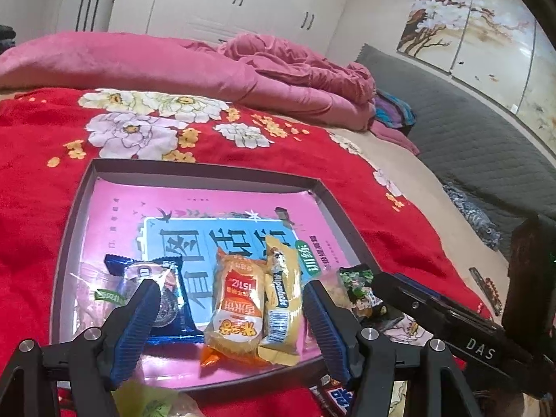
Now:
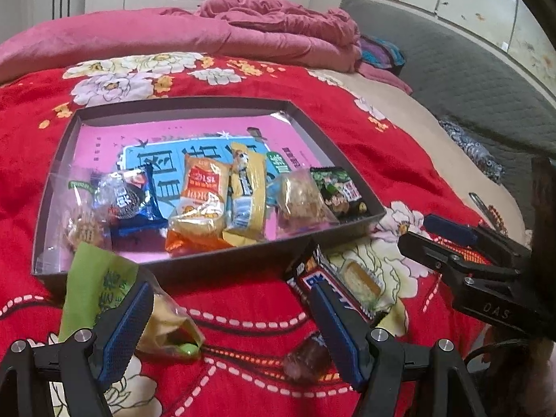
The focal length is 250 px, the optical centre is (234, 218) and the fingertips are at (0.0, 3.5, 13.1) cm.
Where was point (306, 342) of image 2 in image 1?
out of view
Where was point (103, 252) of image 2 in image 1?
[145, 387]
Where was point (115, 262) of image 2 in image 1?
[154, 393]
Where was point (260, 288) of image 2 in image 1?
[288, 401]
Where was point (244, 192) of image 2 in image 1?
[279, 302]
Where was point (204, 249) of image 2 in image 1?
[239, 365]
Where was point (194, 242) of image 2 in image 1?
[230, 357]
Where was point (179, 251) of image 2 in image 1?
[214, 366]
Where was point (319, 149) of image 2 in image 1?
[345, 241]
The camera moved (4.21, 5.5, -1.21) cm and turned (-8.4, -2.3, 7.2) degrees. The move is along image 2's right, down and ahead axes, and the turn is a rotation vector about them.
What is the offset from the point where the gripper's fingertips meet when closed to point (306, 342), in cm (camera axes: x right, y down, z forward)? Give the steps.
In image 1: out of view, so can't triangulate
Depth ≈ 14.3 cm
Right of the camera ≈ 4.7 cm
Down from the camera ≈ 8.1 cm
From the fingertips = (right, down, depth) − fingertips = (4.7, 8.1, 14.3) − (0.0, 3.5, 13.1) = (4.7, 4.6, 1.2) cm
Between the fingers? no
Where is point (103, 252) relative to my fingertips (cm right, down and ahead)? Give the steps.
In image 1: (145, 387)
Lens distortion: too large to triangulate
Depth ≈ 12.3 cm
Right of the camera ≈ -7.2 cm
Down from the camera ≈ 1.9 cm
From the fingertips = (right, down, depth) − fingertips = (-7.2, 1.9, 12.3) − (0.0, 3.5, 13.1) = (-7.2, -1.6, -0.8) cm
Between the fingers? no
